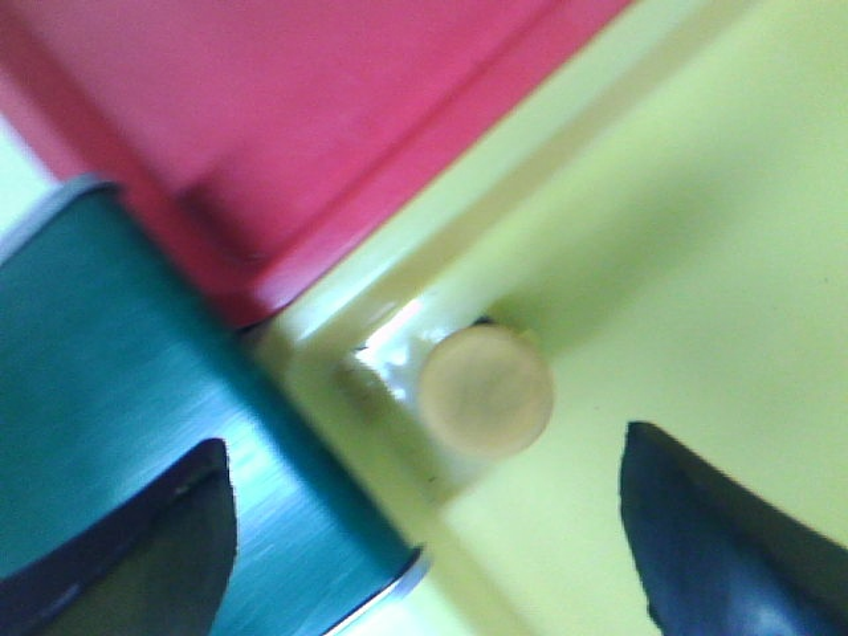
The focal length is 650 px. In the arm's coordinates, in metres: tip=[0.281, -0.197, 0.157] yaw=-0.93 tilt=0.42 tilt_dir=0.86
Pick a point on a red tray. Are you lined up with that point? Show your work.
Red tray: at (269, 129)
Spot straight below the gripper: (457, 429)
Offset right in the picture ≈ -0.075 m
Offset up in the picture ≈ 0.110 m
Picture right, in the arm's axes = (cos(yaw), sin(yaw)) = (cos(-0.93), sin(-0.93)) = (0.598, -0.802)
Picture up, in the arm's axes = (-sin(yaw), cos(yaw)) = (0.802, 0.598)
Move = offset right × picture right + offset up × picture up = -0.075 × (0.598, -0.802) + 0.110 × (0.802, 0.598) = (0.043, 0.126) m
Target = tip + move = (0.281, -0.197) + (0.043, 0.126) = (0.324, -0.071) m
Length of the move = √(0.043² + 0.126²) = 0.133 m
Lined up (within 0.02 m)? 0.133 ≥ 0.02, so no
